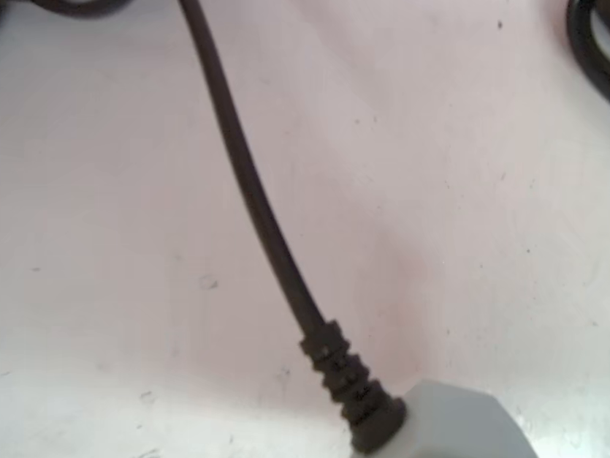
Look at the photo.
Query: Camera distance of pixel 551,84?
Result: approx. 4.2 in
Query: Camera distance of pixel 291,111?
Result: approx. 4.9 in
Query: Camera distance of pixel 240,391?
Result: approx. 5.2 in
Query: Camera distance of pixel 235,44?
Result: approx. 5.0 in
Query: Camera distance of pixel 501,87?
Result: approx. 4.3 in
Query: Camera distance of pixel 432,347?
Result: approx. 4.7 in
